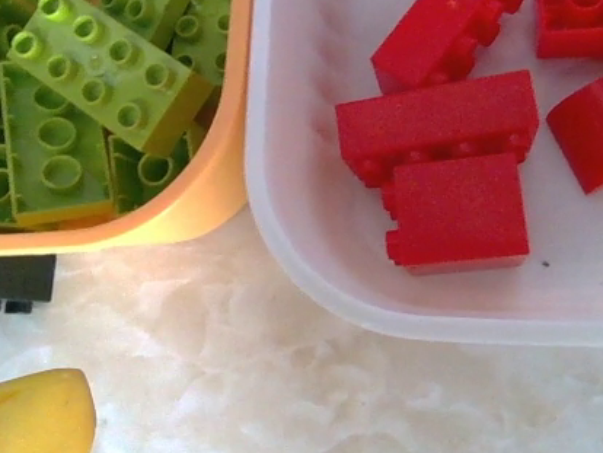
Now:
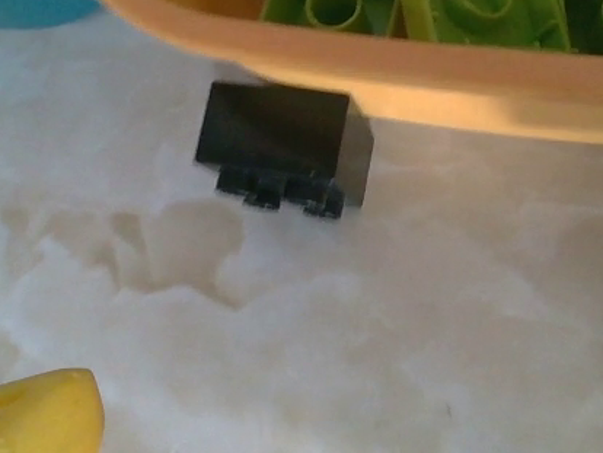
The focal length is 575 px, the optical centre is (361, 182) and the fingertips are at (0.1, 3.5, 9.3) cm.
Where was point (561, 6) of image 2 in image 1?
[112, 172]
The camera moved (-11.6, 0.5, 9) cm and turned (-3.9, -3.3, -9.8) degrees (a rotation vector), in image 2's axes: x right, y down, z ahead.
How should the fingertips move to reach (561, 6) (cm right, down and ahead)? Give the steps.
Same point in image 1: (112, 172)
Lens distortion: small
Corrected for the turn = (112, 172) rotated by (3.9, 3.3, 9.8) degrees = (157, 95)
Shift in x = 157 - 561 = -404 px
Pixels from centre = 157 - 361 = -204 px
Depth = (focal length * move right - pixels from centre * move ahead) / shift = (575 * (-11.6) - (-204) * 9) / (-404) = (-6670 - (-1836)) / (-404) = -4834 / (-404) = 12.0 cm
Right of the camera = (x - centre x) * depth / focal length = (561 - 361) * 12.0 / 575 = 4.2 cm
Down from the camera = (y - centre y) * depth / focal length = (6 - 182) * 12.0 / 575 = -3.7 cm
Offset = (right, down, depth) - fingertips = (4.2, -3.7, 12.0) - (0.1, 3.5, 9.3) = (4.1, -7.2, 2.7) cm
Would the fingertips close on that exact spot? no
